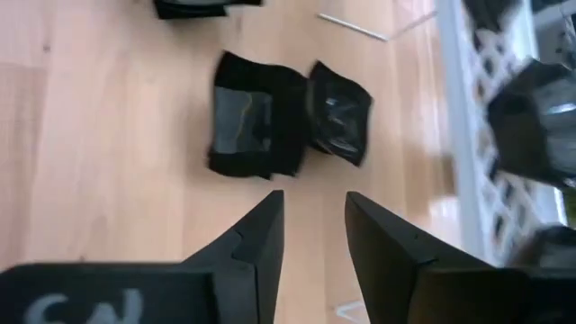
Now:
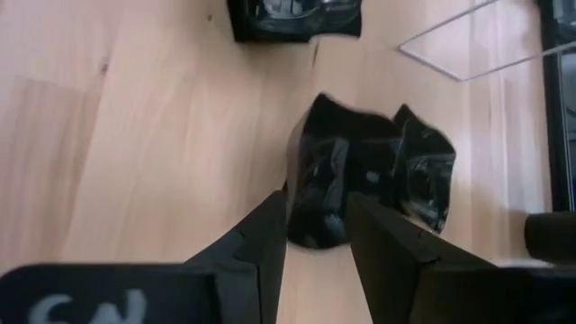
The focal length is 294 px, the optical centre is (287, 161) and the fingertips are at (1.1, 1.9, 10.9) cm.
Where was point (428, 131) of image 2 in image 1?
[343, 82]
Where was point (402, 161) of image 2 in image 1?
[314, 107]
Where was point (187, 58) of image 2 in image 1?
[120, 37]
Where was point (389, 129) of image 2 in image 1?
[293, 78]
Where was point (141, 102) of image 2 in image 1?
[84, 75]
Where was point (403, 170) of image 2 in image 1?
[316, 114]
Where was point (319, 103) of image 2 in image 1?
[226, 60]
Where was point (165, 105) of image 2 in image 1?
[104, 79]
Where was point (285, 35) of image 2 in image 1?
[203, 8]
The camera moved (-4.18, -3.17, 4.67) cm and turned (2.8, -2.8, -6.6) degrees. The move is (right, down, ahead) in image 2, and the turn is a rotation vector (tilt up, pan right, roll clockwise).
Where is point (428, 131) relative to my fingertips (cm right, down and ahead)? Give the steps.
Same point in image 1: (343, 82)
Lens distortion: small
Corrected for the turn = (343, 82) rotated by (-2.8, 2.8, 6.6) degrees = (365, 104)
Parallax in x = 365 - 428 = -63 px
Pixels from centre = 365 - 287 = 78 px
Depth = (focal length * move right - pixels from centre * move ahead) / parallax = (294 * (-4.18) - 78 * 4.67) / (-63) = (-1228.92 - 364.26) / (-63) = -1593.18 / (-63) = 25.3 cm
Right of the camera = (x - centre x) * depth / focal length = (428 - 287) * 25.3 / 294 = 12.1 cm
Down from the camera = (y - centre y) * depth / focal length = (131 - 161) * 25.3 / 294 = -2.6 cm
From the fingertips = (right, down, depth) - fingertips = (12.1, -2.6, 25.3) - (1.1, 1.9, 10.9) = (11.0, -4.5, 14.4) cm
Between the fingers? no
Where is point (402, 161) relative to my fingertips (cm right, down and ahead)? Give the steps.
Same point in image 1: (314, 107)
Lens distortion: small
Corrected for the turn = (314, 107) rotated by (-2.8, 2.8, 6.6) degrees = (333, 126)
Parallax in x = 333 - 402 = -69 px
Pixels from centre = 333 - 287 = 46 px
Depth = (focal length * move right - pixels from centre * move ahead) / parallax = (294 * (-4.18) - 46 * 4.67) / (-69) = (-1228.92 - 214.82) / (-69) = -1443.74 / (-69) = 20.9 cm
Right of the camera = (x - centre x) * depth / focal length = (402 - 287) * 20.9 / 294 = 8.2 cm
Down from the camera = (y - centre y) * depth / focal length = (161 - 161) * 20.9 / 294 = 0.0 cm
From the fingertips = (right, down, depth) - fingertips = (8.2, 0.0, 20.9) - (1.1, 1.9, 10.9) = (7.1, -1.9, 10.0) cm
Between the fingers? no
